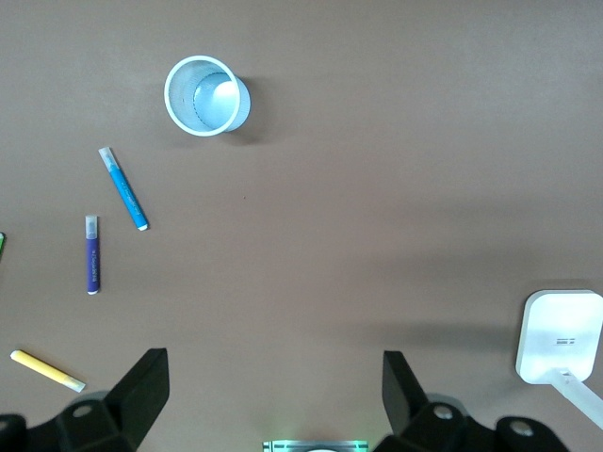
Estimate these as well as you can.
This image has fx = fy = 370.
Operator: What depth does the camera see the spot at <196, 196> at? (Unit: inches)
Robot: 21.9 in
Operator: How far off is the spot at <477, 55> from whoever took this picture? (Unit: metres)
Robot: 0.495 m
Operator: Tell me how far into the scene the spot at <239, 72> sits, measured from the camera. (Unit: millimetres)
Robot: 508 mm
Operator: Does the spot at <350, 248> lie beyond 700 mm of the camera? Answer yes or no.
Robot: no
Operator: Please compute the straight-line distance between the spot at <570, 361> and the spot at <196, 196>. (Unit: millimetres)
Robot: 661 mm
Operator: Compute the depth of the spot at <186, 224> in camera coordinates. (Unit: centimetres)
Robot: 56.8 cm
